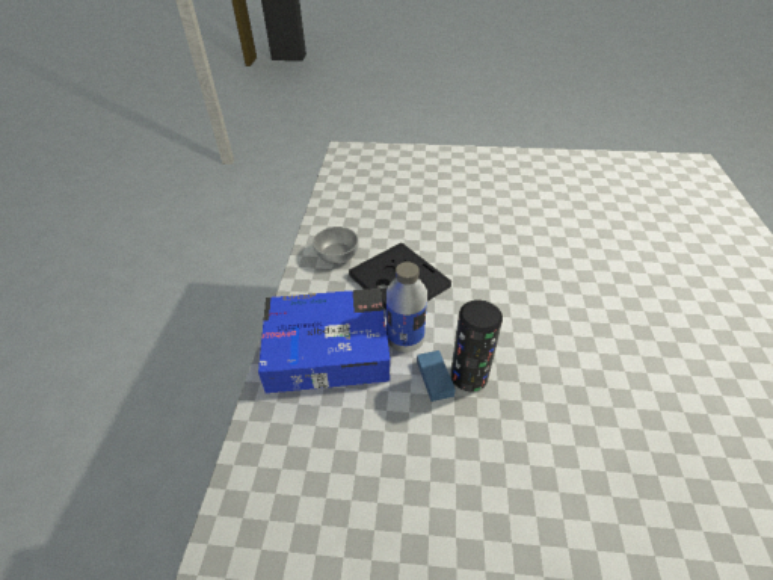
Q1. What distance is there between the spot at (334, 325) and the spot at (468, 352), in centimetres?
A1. About 20 centimetres.

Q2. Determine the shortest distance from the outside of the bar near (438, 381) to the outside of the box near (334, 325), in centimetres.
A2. About 4 centimetres.

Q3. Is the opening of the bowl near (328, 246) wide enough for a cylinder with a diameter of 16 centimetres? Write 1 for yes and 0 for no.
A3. 0

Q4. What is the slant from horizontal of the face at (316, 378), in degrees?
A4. About 90°.

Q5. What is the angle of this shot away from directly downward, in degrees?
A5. About 45°.

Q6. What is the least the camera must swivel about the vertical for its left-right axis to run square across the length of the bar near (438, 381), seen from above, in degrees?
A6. About 13°.

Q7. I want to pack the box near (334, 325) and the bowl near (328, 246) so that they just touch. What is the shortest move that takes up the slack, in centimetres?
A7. About 10 centimetres.

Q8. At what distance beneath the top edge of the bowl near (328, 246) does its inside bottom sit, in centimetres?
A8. About 3 centimetres.

